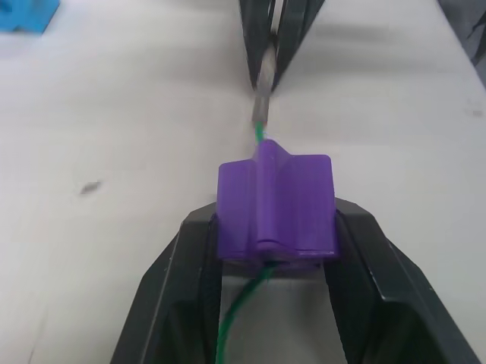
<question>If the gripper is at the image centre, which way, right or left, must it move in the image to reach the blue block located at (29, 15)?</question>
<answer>left</answer>
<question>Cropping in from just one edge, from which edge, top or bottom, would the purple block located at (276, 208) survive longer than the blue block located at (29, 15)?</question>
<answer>top</answer>
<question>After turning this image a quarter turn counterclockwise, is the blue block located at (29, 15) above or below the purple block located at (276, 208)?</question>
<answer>below</answer>
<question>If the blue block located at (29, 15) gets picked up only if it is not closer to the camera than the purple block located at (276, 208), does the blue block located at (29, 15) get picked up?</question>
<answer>yes</answer>
